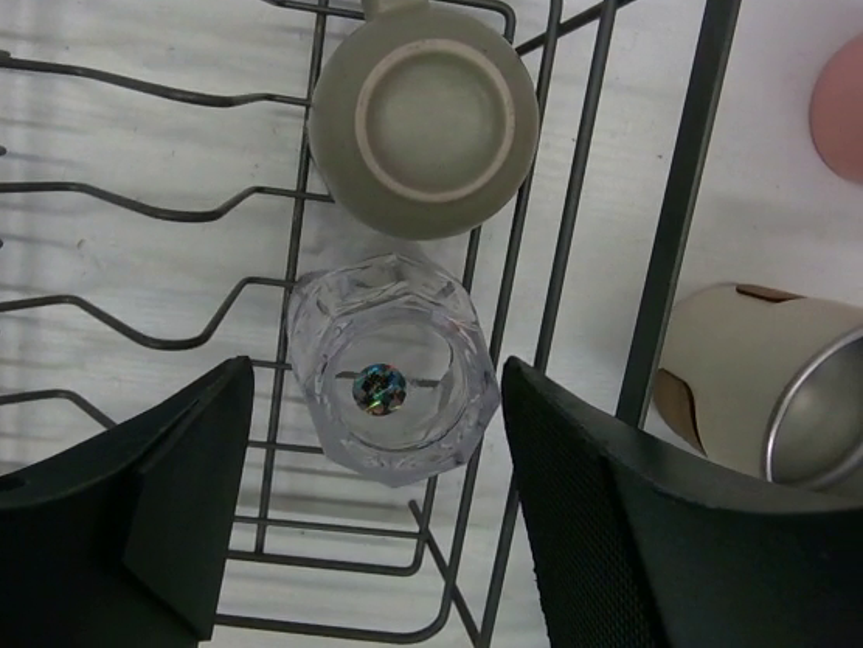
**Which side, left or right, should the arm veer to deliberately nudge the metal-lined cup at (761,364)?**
Right

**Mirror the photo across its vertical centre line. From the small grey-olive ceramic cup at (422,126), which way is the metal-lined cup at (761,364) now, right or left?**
Left

